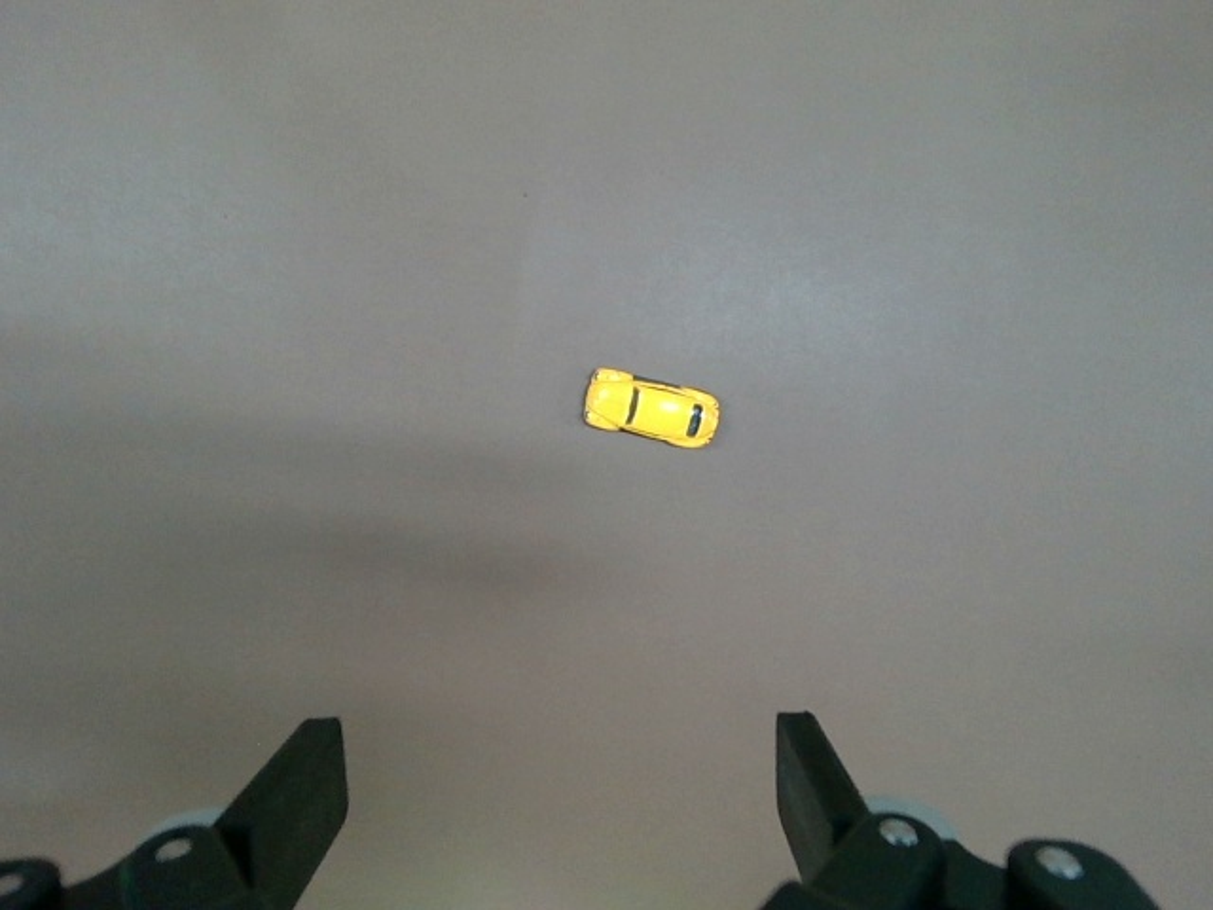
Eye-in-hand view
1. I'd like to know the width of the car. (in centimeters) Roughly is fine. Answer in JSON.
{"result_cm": 5}
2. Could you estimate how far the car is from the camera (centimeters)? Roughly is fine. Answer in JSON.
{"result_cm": 58}
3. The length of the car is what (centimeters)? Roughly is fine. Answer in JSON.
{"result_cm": 11}
